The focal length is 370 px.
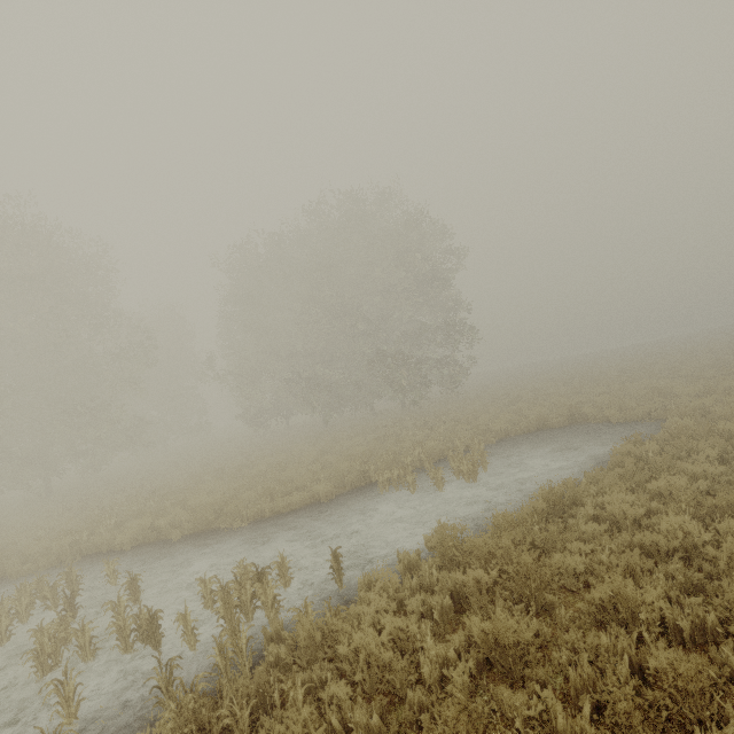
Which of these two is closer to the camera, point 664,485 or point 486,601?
point 486,601

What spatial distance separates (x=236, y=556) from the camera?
9492 millimetres

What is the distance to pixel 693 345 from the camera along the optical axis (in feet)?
98.9

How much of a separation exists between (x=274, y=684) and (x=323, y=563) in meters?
3.74

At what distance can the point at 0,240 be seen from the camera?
66.2 ft

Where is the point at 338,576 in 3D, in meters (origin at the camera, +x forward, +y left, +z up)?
(6.88, 0.53, -3.92)

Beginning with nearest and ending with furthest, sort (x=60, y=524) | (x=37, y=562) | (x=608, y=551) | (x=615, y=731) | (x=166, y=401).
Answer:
1. (x=615, y=731)
2. (x=608, y=551)
3. (x=37, y=562)
4. (x=60, y=524)
5. (x=166, y=401)

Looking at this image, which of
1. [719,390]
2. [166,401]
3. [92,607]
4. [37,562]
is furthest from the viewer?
[166,401]

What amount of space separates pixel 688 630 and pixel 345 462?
11049 millimetres

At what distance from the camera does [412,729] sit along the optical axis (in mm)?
3834

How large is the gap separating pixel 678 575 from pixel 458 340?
1963 cm

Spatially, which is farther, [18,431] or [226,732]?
[18,431]

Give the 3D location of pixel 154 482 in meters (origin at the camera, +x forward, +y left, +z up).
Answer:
(20.11, 11.66, -6.32)

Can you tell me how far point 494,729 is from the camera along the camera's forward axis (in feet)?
12.1

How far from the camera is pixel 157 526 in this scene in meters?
12.3

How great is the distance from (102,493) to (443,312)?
24555 millimetres

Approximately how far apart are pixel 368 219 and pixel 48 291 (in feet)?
65.3

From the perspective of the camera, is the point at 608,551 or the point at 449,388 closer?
the point at 608,551

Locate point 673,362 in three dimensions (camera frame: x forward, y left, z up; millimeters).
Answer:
(24344, -20350, 266)

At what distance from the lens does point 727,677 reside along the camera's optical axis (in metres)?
3.59
